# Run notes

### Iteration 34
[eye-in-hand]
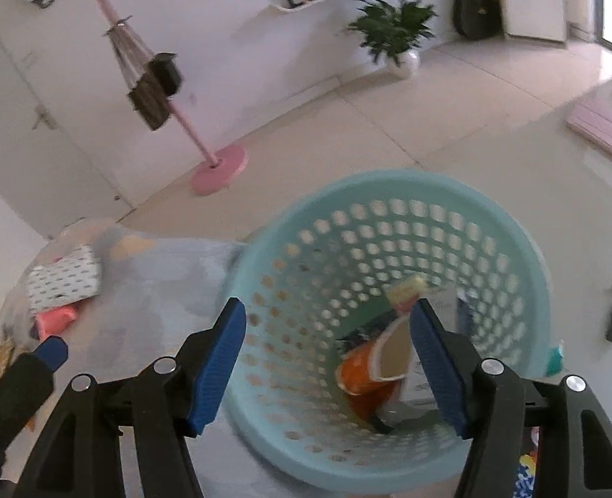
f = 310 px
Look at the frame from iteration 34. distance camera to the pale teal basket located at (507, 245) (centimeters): 20.4

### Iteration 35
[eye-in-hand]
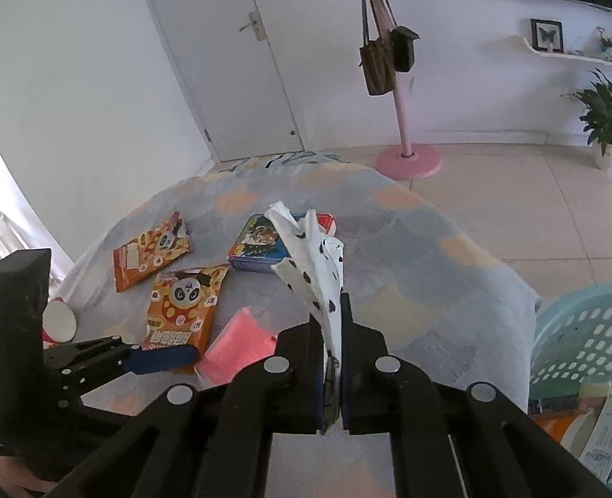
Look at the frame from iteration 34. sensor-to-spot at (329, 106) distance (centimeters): 160.8
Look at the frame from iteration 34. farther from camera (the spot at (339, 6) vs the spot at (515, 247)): spot at (339, 6)
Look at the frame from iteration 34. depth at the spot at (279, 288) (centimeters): 31.6
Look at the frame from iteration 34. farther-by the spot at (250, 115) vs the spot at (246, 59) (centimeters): 25.6
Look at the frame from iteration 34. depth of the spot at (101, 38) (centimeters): 105.8
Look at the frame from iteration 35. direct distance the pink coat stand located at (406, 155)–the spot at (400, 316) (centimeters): 153.9
